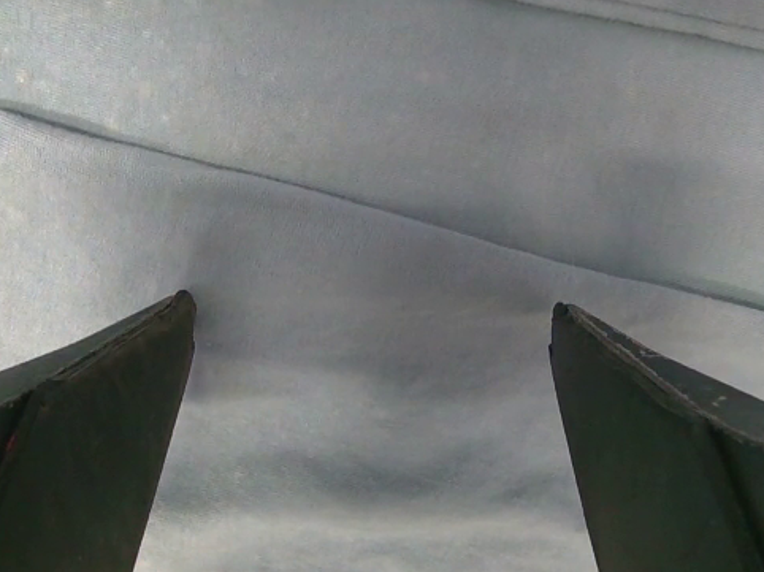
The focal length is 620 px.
- forward reach from the jaw tips to the cloth at <389, 105>: 3.4 cm
